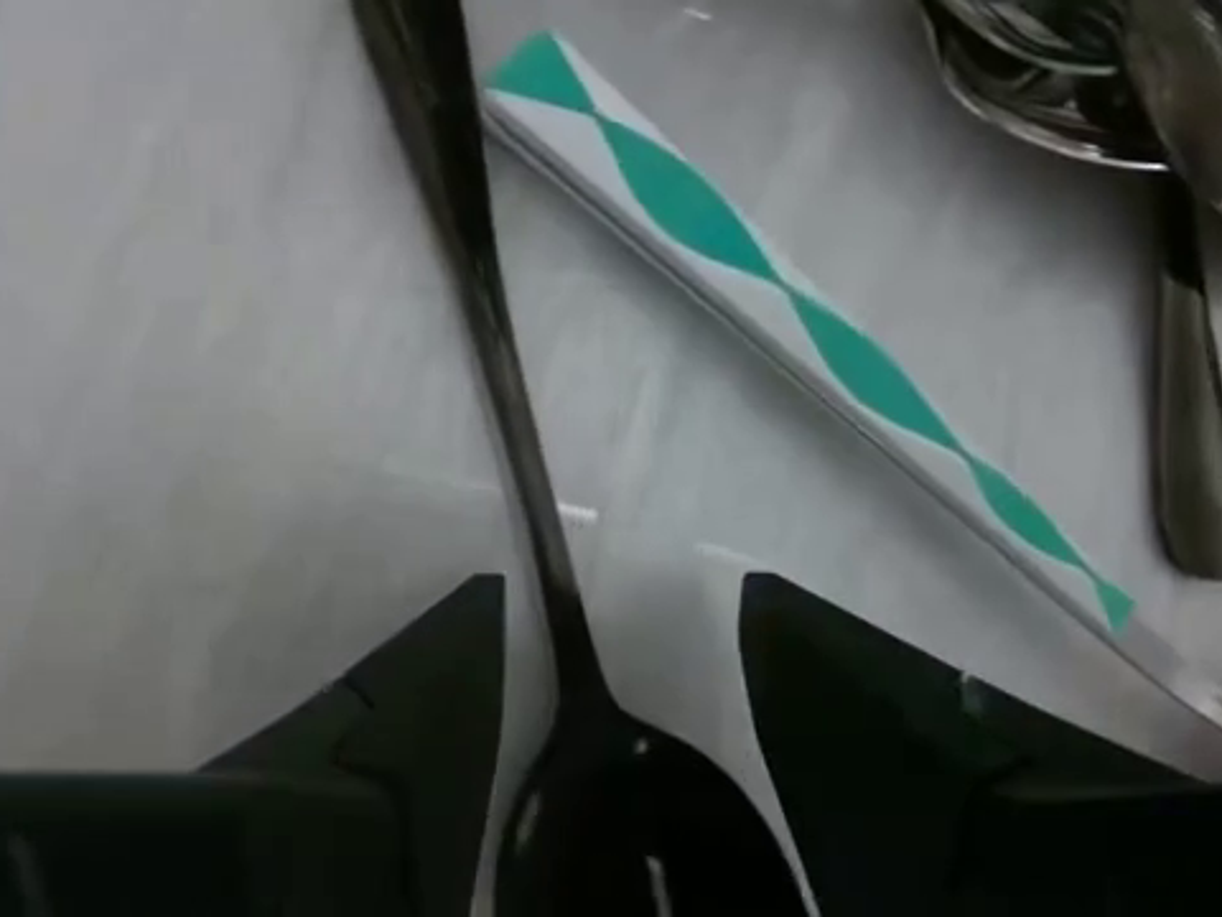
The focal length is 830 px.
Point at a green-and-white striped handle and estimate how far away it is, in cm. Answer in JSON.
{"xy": [568, 123], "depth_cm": 11.2}
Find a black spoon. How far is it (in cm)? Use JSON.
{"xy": [635, 831], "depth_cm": 10.5}
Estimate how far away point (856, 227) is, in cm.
12.8
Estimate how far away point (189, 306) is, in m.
0.11
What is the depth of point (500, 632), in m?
0.09
